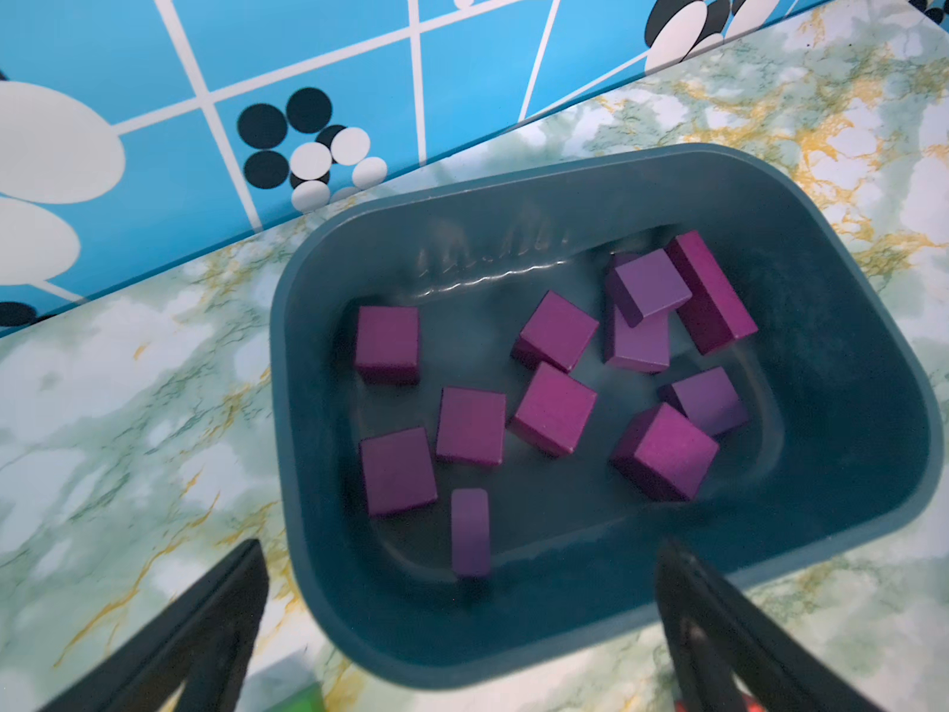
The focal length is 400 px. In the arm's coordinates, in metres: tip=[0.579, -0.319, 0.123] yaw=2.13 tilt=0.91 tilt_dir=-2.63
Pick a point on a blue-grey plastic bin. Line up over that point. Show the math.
Blue-grey plastic bin: at (827, 473)
Where the gripper would land: (441, 546)
Gap right in the image ≈ 0.167 m
Gap up in the image ≈ 0.025 m
Image right, in the arm's axes = (cos(yaw), sin(yaw)) = (cos(2.13), sin(2.13)) = (-0.531, 0.848)
Image up, in the arm's axes = (-sin(yaw), cos(yaw)) = (-0.848, -0.531)
Move = gap right × image right + gap up × image up = 0.167 × (-0.531, 0.848) + 0.025 × (-0.848, -0.531) = (-0.110, 0.128) m
Goal = tip + move = (0.579, -0.319) + (-0.110, 0.128) = (0.469, -0.191) m
Distance to move = √((-0.110)² + 0.128²) = 0.169 m
Lined up before the move (within 0.02 m)? 0.169 ≥ 0.02, so no
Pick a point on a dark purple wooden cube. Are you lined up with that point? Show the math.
Dark purple wooden cube: at (388, 339)
Where the gripper would land: (441, 546)
Gap right in the image ≈ -0.026 m
Gap up in the image ≈ 0.082 m
Image right, in the arm's axes = (cos(yaw), sin(yaw)) = (cos(2.13), sin(2.13)) = (-0.531, 0.848)
Image up, in the arm's axes = (-sin(yaw), cos(yaw)) = (-0.848, -0.531)
Move = gap right × image right + gap up × image up = -0.026 × (-0.531, 0.848) + 0.082 × (-0.848, -0.531) = (-0.056, -0.066) m
Goal = tip + move = (0.579, -0.319) + (-0.056, -0.066) = (0.523, -0.385) m
Distance to move = √((-0.056)² + (-0.066)²) = 0.087 m
Lined up (within 0.02 m)? 0.087 ≥ 0.02, so no
